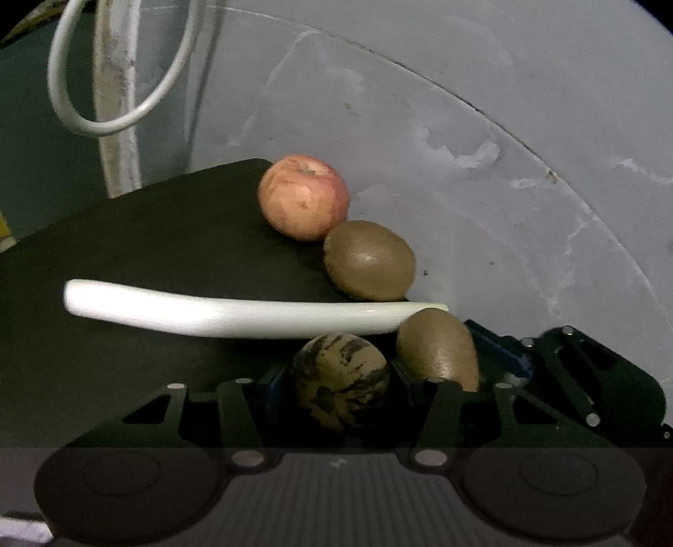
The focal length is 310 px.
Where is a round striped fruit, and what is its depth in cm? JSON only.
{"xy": [341, 369], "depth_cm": 11.2}
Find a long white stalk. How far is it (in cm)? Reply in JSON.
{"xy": [209, 310], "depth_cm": 13.0}
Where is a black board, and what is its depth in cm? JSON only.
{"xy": [147, 235], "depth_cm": 17.7}
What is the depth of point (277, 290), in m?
0.186
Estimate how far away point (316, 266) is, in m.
0.207
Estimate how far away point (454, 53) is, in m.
0.149
